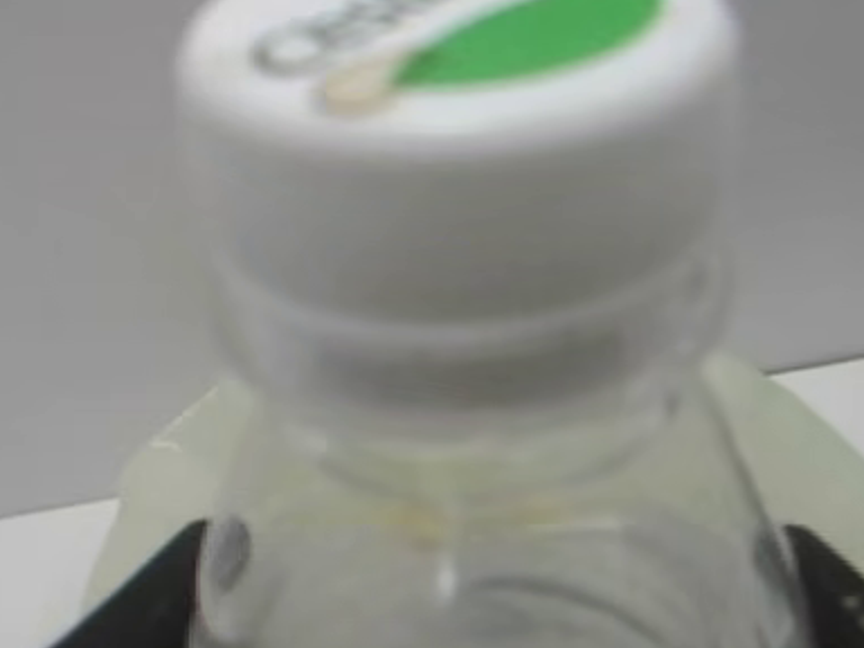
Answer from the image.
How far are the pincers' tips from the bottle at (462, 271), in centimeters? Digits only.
22.4

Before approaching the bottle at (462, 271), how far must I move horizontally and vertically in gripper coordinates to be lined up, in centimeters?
0.6 left, then 4.0 down

